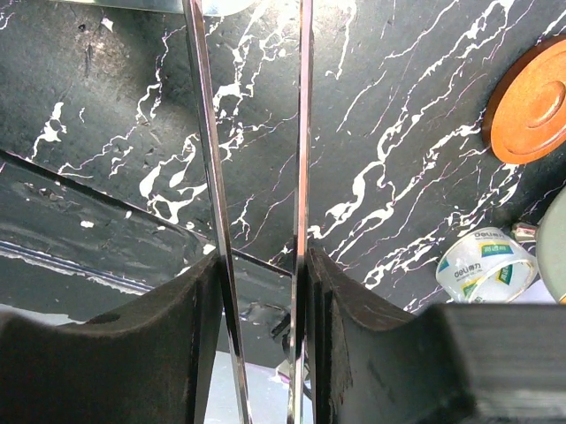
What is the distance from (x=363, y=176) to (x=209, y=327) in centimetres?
21.3

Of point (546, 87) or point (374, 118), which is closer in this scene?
point (374, 118)

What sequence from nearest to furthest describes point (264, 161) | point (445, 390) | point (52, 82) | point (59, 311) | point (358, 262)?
point (445, 390) → point (52, 82) → point (264, 161) → point (59, 311) → point (358, 262)

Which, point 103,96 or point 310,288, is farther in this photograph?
point 103,96

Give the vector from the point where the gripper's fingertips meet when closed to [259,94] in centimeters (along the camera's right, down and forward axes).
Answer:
(-0.8, -9.6, 7.9)

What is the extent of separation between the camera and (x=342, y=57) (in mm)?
230

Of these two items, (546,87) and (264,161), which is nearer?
(264,161)

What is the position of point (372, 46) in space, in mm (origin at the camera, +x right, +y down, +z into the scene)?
(60, -113, 231)

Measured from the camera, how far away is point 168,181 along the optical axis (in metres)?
0.24

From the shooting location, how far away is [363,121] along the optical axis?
26.3 cm

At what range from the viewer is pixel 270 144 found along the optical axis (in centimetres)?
25.1

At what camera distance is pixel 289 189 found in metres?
0.28

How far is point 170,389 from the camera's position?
72 millimetres

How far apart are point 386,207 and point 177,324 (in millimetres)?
275

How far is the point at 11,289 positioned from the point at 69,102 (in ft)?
0.51

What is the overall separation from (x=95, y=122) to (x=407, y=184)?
250 millimetres

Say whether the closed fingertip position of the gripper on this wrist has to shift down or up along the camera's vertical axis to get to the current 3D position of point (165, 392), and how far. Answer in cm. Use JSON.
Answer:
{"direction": "down", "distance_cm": 1.9}

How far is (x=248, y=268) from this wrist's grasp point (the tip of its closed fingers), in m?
0.17

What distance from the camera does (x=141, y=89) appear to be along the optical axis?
20.6 cm

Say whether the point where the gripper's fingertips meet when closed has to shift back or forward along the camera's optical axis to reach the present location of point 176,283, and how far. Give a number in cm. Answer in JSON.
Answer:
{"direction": "back", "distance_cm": 4.9}

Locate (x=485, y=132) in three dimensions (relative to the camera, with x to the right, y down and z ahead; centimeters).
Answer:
(17.5, -7.2, 29.8)

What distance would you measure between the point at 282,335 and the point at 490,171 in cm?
27.5

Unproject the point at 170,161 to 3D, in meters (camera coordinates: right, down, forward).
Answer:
(-0.077, -0.037, 0.237)

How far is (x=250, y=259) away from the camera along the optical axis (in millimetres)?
313

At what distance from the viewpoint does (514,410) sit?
0.03 meters

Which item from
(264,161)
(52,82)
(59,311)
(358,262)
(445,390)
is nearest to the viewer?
(445,390)

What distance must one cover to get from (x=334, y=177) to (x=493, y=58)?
0.15 meters
